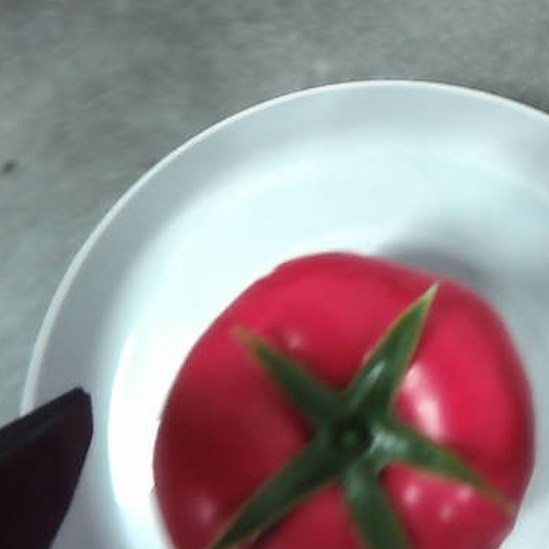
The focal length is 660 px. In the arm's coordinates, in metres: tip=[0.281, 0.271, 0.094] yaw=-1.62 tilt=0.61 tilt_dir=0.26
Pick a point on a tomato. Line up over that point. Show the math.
Tomato: at (308, 486)
Going straight down, the gripper lands at: (339, 407)
Gap right in the picture ~ -0.003 m
Gap up in the picture ~ -0.013 m
Picture right, in the arm's axes = (cos(yaw), sin(yaw)) = (cos(-1.62), sin(-1.62)) = (-0.049, -0.999)
Picture up, in the arm's axes = (-sin(yaw), cos(yaw)) = (0.999, -0.049)
Move = gap right * picture right + gap up * picture up = -0.003 * (-0.049, -0.999) + (-0.013) * (0.999, -0.049) = (-0.013, 0.004) m
Goal = tip + move = (0.281, 0.271) + (-0.013, 0.004) = (0.268, 0.275) m
Length of the move = sqrt((-0.013)**2 + 0.004**2) = 0.014 m
Lined up to begin with (within 0.02 m)? 0.014 < 0.02, so yes
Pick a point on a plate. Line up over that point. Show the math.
Plate: at (461, 184)
Going straight down, the gripper lands at: (339, 407)
Gap right in the picture ~ 0.023 m
Gap up in the picture ~ 0.058 m
Picture right, in the arm's axes = (cos(yaw), sin(yaw)) = (cos(-1.62), sin(-1.62)) = (-0.049, -0.999)
Picture up, in the arm's axes = (-sin(yaw), cos(yaw)) = (0.999, -0.049)
Move = gap right * picture right + gap up * picture up = 0.023 * (-0.049, -0.999) + 0.058 * (0.999, -0.049) = (0.057, -0.026) m
Goal = tip + move = (0.281, 0.271) + (0.057, -0.026) = (0.338, 0.245) m
Length of the move = sqrt(0.057**2 + (-0.026)**2) = 0.063 m
Lined up to begin with (within 0.02 m)? 0.063 >= 0.02, so no
